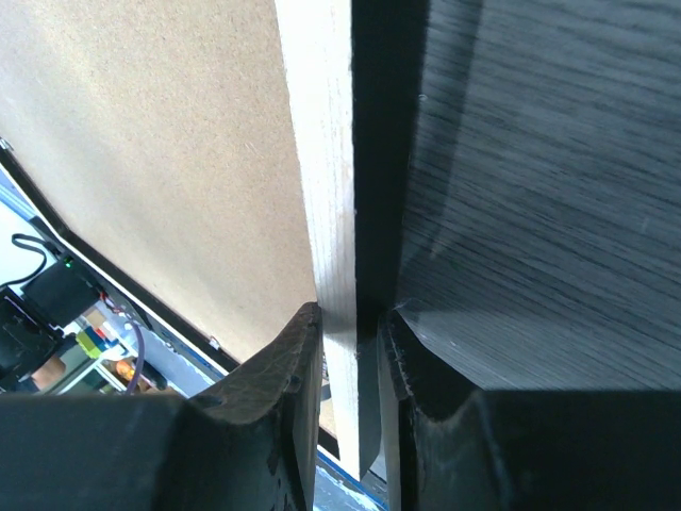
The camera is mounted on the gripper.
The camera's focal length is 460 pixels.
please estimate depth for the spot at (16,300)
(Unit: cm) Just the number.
48.9
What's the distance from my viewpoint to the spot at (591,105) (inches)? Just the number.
2.7
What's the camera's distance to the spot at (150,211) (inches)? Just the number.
8.6
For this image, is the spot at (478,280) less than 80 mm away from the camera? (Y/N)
N
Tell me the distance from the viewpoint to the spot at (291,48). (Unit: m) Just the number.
0.077
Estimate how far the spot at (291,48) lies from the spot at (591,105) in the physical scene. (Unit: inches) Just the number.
1.9
